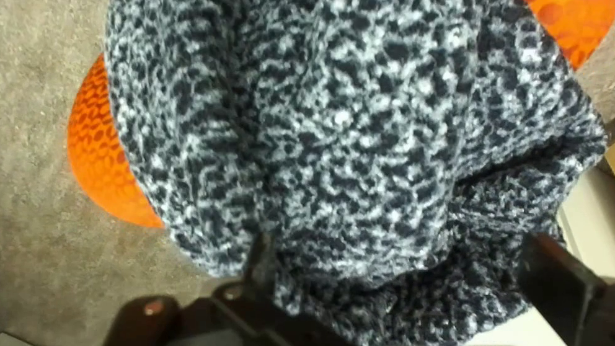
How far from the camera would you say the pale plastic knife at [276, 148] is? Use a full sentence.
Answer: This image doesn't seem to have a pale plastic knife in it.
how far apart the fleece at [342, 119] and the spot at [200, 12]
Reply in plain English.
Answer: Straight-line distance, the fleece at [342, 119] to the spot at [200, 12]: 0.098 m.
